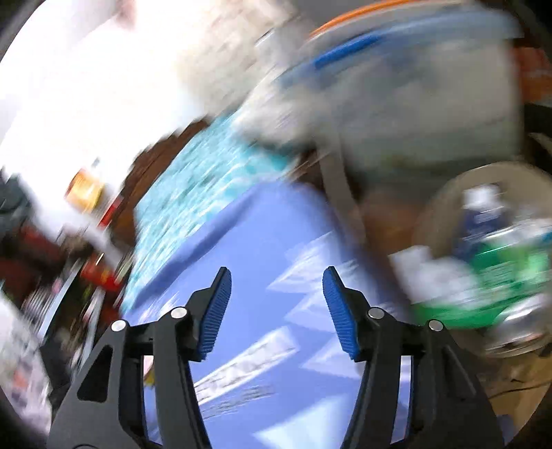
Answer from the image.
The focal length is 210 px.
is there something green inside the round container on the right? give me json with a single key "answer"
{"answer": "yes"}
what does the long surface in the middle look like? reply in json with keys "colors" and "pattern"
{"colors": ["blue", "white"], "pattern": "pale angular shapes on blue"}
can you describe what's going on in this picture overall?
it's a blurry, tilted view past two black gripper fingers, which are apart at the bottom. behind them is a long blue and white patterned surface, with a round tan container of mixed items on the right and a clear plastic tub above it. the left side is cluttered and there's a bright glare in the top left.
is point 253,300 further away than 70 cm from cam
No.
